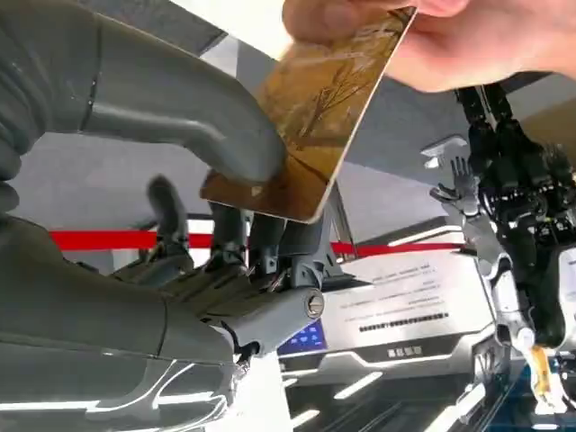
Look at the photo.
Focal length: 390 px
closest to cam between point (260,36) and point (573,368)? -> point (260,36)
How far into the scene is point (538,372), counting from the camera? -> 1.61 m
For the log: distance between point (493,189) and point (272,377)? -> 2.72 m
Is point (272,377) more in the foreground than point (493,189)? Return a boolean. -> false
depth from camera for point (526,280) -> 1.58 m
How much distance separates the camera from point (571,255)? -> 1.56 m
